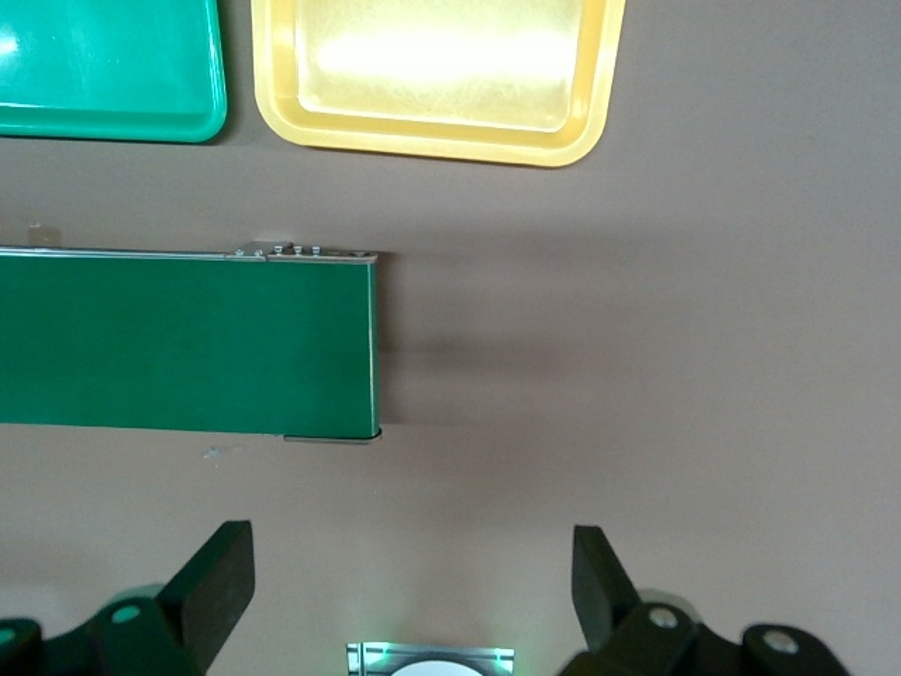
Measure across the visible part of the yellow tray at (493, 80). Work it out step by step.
Real span ≈ 26.4 cm
Edges: (256, 83), (610, 83)
Span in the image = 610 − 256 = 354 px
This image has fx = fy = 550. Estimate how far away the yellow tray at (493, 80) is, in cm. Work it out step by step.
Distance = focal length × real span ÷ span in the image = 550 × 26.4 ÷ 354 = 41.0 cm
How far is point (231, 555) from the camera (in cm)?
13.5
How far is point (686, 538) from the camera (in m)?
0.569
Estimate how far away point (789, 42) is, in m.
0.406
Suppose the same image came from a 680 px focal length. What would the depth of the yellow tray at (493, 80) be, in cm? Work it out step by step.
Distance = focal length × real span ÷ span in the image = 680 × 26.4 ÷ 354 = 50.7 cm
